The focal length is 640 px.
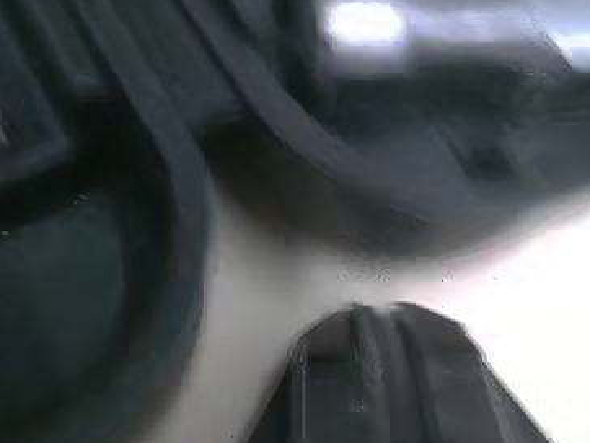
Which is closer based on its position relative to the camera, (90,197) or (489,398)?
(489,398)

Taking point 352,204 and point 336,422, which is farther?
point 352,204

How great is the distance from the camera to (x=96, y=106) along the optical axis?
0.093 metres

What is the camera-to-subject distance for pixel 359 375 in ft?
0.233

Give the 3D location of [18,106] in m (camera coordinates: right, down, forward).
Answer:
(-0.040, -0.017, 0.097)

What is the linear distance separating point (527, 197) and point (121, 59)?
0.062 m

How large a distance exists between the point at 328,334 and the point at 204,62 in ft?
0.142

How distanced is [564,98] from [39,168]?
7.8cm

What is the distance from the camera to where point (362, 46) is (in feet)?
0.300

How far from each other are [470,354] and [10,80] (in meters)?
0.077

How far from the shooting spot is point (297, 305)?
104 millimetres

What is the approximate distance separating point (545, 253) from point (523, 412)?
51 millimetres

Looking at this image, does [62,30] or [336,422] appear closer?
[336,422]

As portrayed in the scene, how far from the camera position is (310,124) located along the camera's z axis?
0.092 m

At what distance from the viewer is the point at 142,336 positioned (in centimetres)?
8.2

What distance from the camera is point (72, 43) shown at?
96 millimetres

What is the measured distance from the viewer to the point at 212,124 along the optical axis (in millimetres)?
91

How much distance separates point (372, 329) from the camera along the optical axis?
7.9cm

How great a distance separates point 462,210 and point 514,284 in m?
0.026

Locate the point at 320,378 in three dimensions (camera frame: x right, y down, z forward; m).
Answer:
(0.003, 0.018, 0.071)

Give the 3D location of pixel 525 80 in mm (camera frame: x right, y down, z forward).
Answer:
(34, -21, 94)
